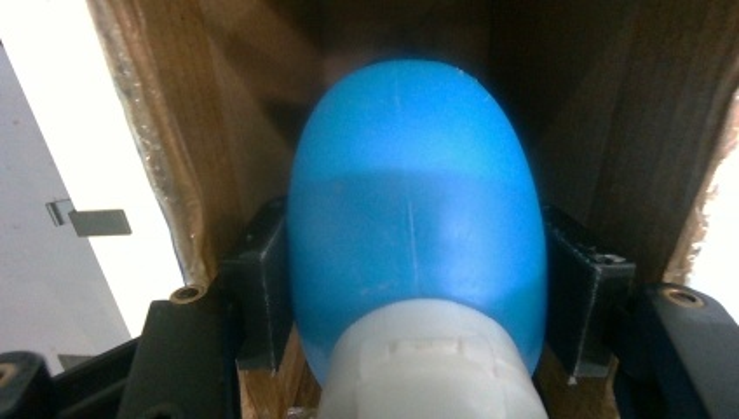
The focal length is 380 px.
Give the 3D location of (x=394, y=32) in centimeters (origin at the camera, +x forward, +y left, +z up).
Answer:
(20.4, -1.3, 9.6)

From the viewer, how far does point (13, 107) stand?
91.1 cm

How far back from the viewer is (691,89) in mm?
65

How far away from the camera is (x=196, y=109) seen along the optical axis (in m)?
0.078

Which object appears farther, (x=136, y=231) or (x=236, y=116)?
(x=136, y=231)

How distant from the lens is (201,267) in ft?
0.223

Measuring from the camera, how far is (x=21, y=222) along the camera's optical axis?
3.440ft

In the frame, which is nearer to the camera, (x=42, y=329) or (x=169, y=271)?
(x=169, y=271)

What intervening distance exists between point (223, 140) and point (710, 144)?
0.096m

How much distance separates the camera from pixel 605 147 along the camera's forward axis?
0.303 feet

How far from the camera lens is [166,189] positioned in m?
0.071

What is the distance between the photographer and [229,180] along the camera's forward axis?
9.3 cm

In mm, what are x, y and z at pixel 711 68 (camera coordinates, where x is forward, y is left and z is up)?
(61, -56, 23)

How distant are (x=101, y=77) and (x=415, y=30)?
20.2 cm

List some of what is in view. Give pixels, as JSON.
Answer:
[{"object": "white cap", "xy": [431, 370]}, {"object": "blue rounded bottle", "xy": [410, 191]}]

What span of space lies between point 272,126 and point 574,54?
0.095 m

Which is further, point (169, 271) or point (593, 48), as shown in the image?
point (169, 271)
